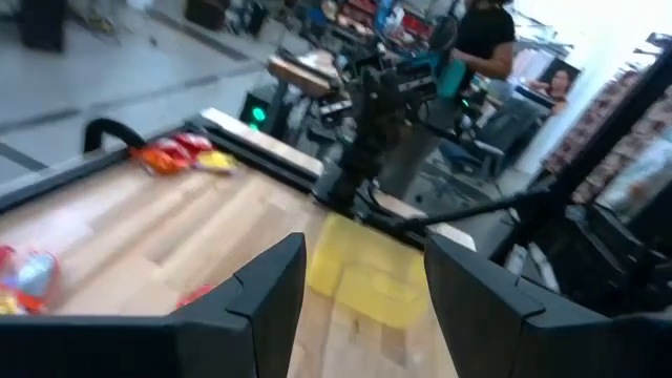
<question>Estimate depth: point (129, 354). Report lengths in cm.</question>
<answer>approximately 3.5cm</answer>
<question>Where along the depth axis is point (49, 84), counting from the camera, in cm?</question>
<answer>approximately 234.8cm</answer>
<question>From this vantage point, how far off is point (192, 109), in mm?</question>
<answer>approximately 2917mm</answer>
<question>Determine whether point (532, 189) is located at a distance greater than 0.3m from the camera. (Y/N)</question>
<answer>Y</answer>
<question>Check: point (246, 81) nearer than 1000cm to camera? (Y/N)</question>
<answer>Y</answer>
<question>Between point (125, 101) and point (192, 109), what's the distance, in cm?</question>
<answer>approximately 50.5cm</answer>
